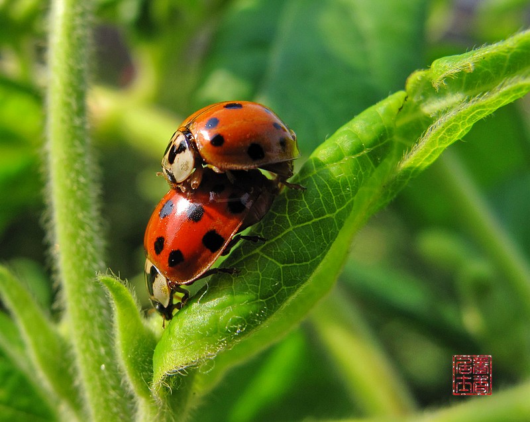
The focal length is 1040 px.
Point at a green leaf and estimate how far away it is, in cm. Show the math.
Position in the image: (283, 246)
Endpoints: (159, 392), (403, 93)
Apparent span = √((403 - 159)² + (392 - 93)²) = 386 px
Actual span ≈ 1.6 cm
Distance from the camera = focal length × actual span / apparent span = 1040 × 1.6 / 386 = 4.3 cm
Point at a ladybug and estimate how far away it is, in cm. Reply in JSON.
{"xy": [201, 232], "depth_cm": 4.6}
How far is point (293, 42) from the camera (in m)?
0.066
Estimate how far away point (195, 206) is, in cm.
4.7
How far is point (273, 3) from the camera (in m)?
0.069
